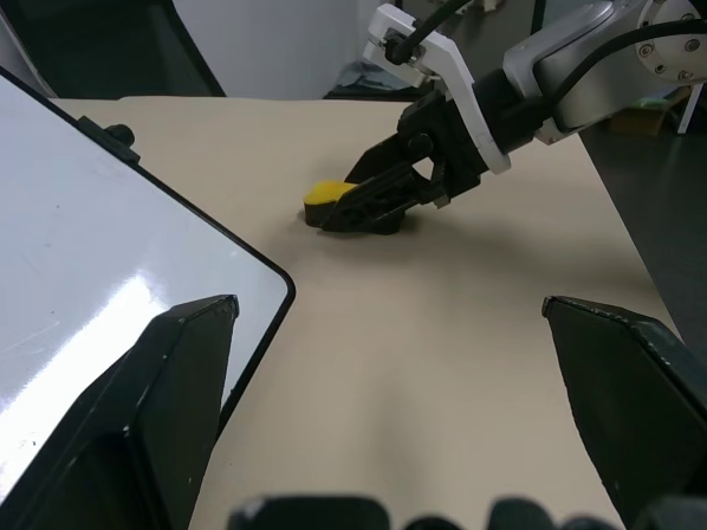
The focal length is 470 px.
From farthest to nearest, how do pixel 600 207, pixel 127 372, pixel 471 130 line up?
pixel 600 207
pixel 471 130
pixel 127 372

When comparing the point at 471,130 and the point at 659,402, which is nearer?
the point at 659,402

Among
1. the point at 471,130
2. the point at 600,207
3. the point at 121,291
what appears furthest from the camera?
the point at 600,207

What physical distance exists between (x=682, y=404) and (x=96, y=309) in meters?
0.181

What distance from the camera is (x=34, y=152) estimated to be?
0.198m

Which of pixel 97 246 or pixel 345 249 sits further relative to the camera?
pixel 345 249

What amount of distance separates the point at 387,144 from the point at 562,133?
0.112m

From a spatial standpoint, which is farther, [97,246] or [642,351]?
[97,246]

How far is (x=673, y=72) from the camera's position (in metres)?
0.242

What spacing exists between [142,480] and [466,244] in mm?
294

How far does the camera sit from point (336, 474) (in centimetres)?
19.8

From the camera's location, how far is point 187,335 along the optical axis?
73 millimetres

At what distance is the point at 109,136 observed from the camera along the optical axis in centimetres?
22.4

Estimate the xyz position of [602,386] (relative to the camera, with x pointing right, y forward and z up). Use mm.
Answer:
(43, 79, -21)

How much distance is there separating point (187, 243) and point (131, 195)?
0.033 metres

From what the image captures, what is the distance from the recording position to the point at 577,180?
1.340 ft

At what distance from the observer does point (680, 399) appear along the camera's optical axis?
62 millimetres

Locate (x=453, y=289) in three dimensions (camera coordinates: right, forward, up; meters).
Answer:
(0.062, 0.291, -0.015)

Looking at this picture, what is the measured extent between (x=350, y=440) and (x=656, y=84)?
24.5cm

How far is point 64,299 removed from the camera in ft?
0.555

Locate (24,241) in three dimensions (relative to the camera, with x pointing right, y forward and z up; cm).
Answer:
(-12.4, 17.3, 0.9)

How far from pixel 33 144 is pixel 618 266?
1.120 feet

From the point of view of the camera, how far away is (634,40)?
232 mm
